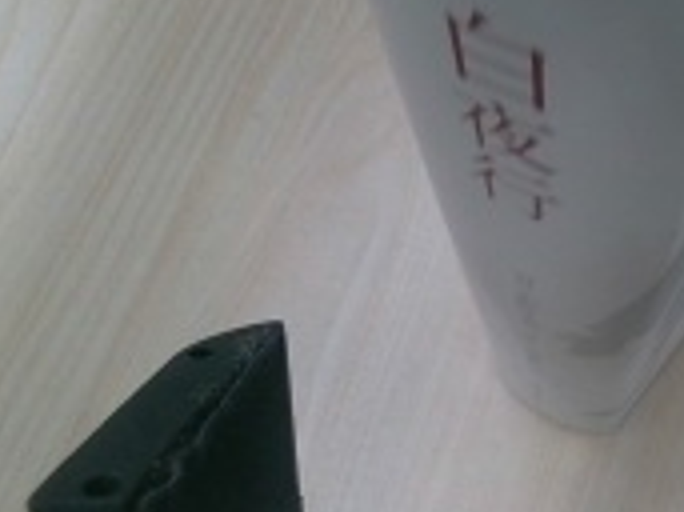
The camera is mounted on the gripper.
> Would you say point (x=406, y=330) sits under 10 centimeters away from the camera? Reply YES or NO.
NO.
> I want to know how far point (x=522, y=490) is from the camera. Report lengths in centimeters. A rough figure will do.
Roughly 23 centimeters from the viewpoint.
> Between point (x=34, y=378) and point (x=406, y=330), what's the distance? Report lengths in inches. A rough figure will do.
They're about 4 inches apart.
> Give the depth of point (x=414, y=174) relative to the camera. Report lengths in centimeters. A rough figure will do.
Its depth is about 27 centimeters.
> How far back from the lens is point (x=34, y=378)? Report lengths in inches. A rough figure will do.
11 inches or so.
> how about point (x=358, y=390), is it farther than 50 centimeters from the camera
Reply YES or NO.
NO.
